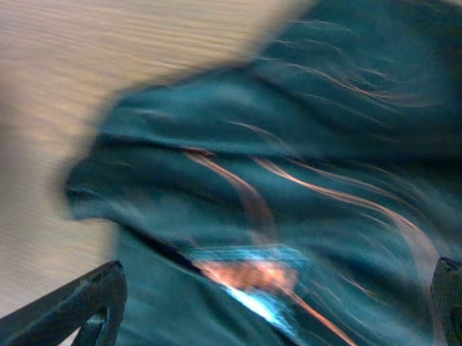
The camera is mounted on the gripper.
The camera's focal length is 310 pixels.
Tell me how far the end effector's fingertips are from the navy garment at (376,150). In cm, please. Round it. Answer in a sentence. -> The navy garment is 16 cm away.
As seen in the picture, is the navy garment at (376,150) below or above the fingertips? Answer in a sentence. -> In the picture, the navy garment at (376,150) is above the fingertips.
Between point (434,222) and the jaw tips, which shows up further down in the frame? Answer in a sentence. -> The jaw tips are further down in the frame.
